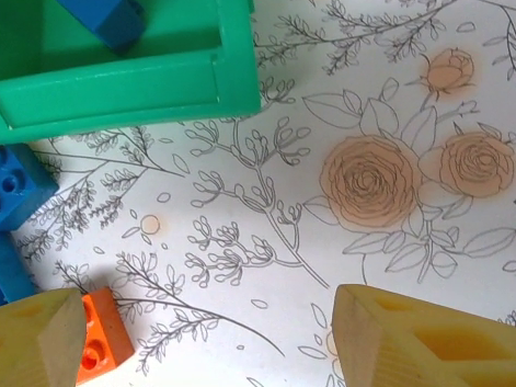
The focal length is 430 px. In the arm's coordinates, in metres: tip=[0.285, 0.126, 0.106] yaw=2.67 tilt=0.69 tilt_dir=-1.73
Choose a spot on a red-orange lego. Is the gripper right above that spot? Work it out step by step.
Red-orange lego: pixel (102, 341)
Where the gripper would land: (261, 270)
Gap right in the picture ≈ -0.064 m
Gap up in the picture ≈ -0.027 m
Picture right, in the arm's axes = (cos(yaw), sin(yaw)) = (cos(2.67), sin(2.67)) = (-0.891, 0.454)
Picture up, in the arm's axes = (-sin(yaw), cos(yaw)) = (-0.454, -0.891)
Move = gap right * picture right + gap up * picture up = -0.064 * (-0.891, 0.454) + (-0.027) * (-0.454, -0.891) = (0.069, -0.005) m
Goal = tip + move = (0.285, 0.126) + (0.069, -0.005) = (0.354, 0.121) m
Distance to move = sqrt(0.069^2 + (-0.005)^2) = 0.069 m
Lined up (within 0.02 m)? 0.069 >= 0.02, so no
